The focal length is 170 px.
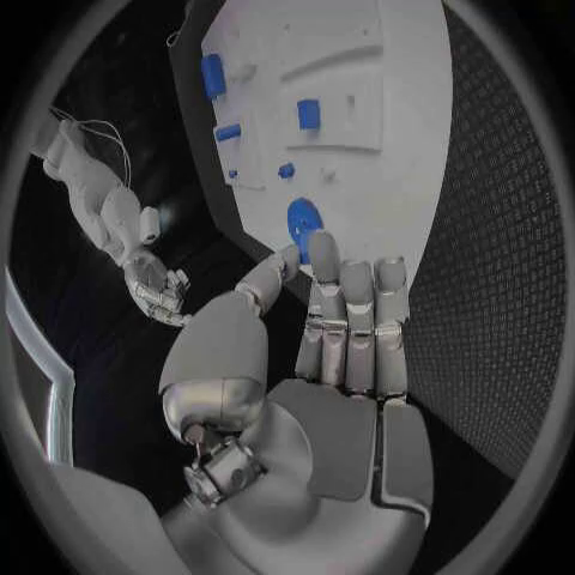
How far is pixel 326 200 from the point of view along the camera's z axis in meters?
0.17

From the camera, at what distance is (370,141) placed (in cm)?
10.1

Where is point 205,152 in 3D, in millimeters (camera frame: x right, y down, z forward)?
(-259, -325, 391)

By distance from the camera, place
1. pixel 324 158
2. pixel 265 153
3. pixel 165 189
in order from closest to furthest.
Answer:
pixel 324 158
pixel 265 153
pixel 165 189

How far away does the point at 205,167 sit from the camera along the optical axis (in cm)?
44.8

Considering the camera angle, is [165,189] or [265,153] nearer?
[265,153]

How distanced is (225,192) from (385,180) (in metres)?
0.42

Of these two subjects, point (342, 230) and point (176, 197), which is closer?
point (342, 230)

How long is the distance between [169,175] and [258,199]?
869mm

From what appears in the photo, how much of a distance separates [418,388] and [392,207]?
0.21 meters

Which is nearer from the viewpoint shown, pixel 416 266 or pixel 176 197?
pixel 416 266

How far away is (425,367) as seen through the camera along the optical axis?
0.524 ft

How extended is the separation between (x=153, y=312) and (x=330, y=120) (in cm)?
35.9

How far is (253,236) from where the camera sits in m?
0.39

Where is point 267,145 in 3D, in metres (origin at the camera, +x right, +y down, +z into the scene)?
(-0.033, -0.157, 0.194)

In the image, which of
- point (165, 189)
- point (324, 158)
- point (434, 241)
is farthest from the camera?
point (165, 189)

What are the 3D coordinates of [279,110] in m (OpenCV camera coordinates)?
(-0.013, -0.163, 0.148)

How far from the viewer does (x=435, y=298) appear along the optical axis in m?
0.12

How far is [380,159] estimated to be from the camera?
10.9cm

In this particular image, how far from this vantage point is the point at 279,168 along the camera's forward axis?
0.18 metres

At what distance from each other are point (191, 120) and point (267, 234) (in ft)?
1.45

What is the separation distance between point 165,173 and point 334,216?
1037 millimetres

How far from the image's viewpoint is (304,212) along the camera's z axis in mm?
192
